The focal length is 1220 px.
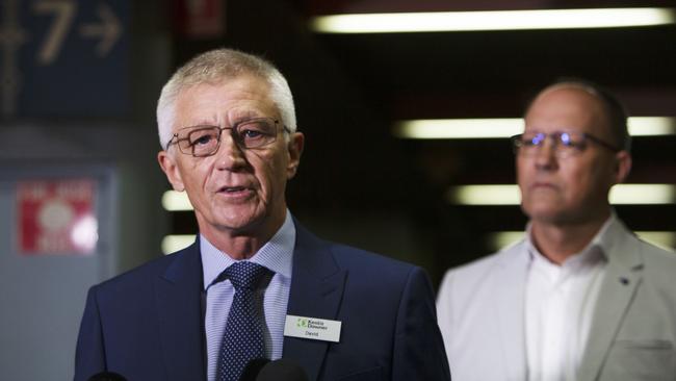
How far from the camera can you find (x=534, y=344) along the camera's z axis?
119 inches

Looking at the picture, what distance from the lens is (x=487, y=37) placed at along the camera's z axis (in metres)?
7.89

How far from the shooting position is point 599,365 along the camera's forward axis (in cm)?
288

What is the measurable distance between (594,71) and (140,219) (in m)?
4.10

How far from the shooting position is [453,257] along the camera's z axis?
57.4ft

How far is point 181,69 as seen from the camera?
2.16 metres

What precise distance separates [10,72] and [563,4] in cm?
326

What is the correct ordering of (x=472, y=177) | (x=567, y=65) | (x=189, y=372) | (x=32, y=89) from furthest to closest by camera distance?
(x=472, y=177)
(x=567, y=65)
(x=32, y=89)
(x=189, y=372)

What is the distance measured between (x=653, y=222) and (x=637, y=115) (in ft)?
19.7

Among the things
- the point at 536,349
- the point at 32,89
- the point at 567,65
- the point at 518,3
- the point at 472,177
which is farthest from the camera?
the point at 472,177

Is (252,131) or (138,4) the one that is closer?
(252,131)

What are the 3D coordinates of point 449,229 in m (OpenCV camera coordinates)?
(1.48, 0.52, 16.14)

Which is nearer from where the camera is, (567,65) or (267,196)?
(267,196)

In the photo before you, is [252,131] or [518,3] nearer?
[252,131]

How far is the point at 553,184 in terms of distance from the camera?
307 centimetres

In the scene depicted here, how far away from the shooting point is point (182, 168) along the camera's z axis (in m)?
2.11

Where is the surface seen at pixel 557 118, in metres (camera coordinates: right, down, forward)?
(0.57, -0.19, 3.16)

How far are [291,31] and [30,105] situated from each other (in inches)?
63.1

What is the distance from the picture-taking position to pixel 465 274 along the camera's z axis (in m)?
3.30

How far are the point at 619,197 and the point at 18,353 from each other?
899cm

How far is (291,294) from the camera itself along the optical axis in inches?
80.7

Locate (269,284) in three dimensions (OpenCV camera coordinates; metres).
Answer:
(-0.12, 0.16, 2.09)

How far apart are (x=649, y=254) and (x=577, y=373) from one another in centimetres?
40
